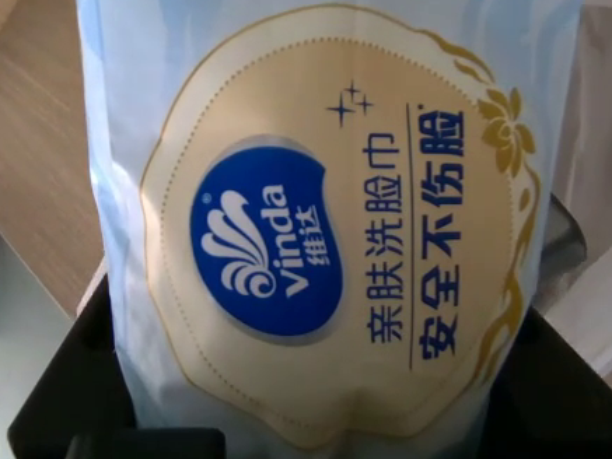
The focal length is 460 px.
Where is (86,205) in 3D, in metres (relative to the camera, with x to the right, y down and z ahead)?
(-0.183, -0.020, 0.364)

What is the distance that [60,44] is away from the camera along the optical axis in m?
0.425

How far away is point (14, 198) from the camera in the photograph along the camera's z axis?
40.0cm

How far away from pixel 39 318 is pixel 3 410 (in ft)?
0.904

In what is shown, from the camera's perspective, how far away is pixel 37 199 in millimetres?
388

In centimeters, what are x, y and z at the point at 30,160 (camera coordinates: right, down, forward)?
(-26.0, -6.6, 40.4)

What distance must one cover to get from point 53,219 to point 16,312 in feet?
3.498

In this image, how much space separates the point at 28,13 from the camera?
46.0 cm

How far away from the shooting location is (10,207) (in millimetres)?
399

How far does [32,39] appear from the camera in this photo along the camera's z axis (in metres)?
0.446

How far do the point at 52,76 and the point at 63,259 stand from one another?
19.0 centimetres

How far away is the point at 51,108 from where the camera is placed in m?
0.409

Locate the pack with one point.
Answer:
[334, 234]

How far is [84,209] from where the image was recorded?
36.3 cm
